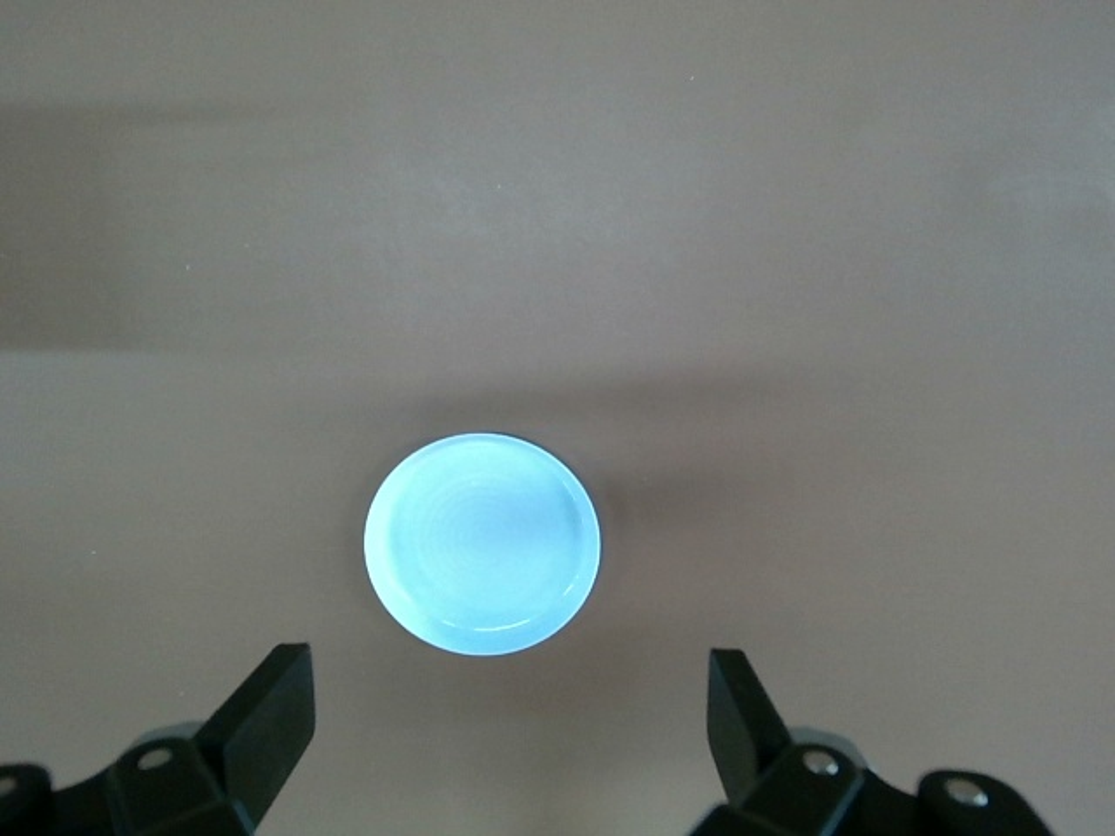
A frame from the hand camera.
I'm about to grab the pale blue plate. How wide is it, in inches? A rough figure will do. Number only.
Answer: 7
